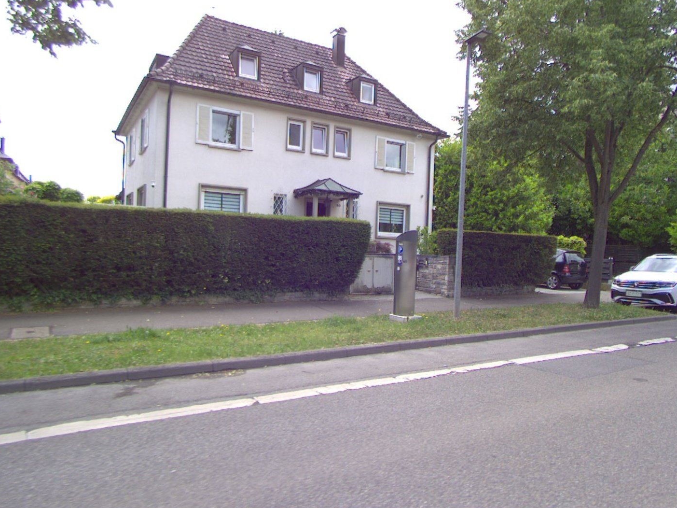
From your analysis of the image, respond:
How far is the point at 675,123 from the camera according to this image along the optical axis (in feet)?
38.7

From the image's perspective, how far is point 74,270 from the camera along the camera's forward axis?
364 inches

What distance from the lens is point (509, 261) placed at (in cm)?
1542

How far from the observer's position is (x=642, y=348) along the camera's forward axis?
7911mm

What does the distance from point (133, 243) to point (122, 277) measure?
741mm

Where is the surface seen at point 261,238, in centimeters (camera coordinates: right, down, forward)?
(-179, -34, 1092)

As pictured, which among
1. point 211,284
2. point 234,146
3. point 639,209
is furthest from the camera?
point 639,209

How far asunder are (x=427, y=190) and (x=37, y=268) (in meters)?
17.7

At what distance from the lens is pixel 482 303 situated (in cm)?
1265

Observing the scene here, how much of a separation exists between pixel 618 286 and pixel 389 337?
10.1 meters

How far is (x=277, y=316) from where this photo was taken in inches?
376

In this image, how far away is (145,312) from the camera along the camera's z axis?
30.3ft

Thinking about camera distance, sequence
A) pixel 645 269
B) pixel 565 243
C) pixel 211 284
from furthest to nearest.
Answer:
pixel 565 243
pixel 645 269
pixel 211 284

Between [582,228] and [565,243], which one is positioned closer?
[565,243]

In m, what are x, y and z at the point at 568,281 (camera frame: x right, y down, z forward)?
(9.33, 1.09, 19.71)

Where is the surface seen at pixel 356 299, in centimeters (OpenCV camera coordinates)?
(45, 111, 1215)

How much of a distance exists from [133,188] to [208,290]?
11319mm

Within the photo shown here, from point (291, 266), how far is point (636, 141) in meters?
11.3

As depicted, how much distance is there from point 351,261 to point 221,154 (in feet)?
27.0

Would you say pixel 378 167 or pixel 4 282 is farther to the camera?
pixel 378 167

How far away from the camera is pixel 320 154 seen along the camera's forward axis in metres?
20.0

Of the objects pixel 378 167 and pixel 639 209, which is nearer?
pixel 378 167

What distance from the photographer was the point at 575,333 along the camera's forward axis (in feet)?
30.0
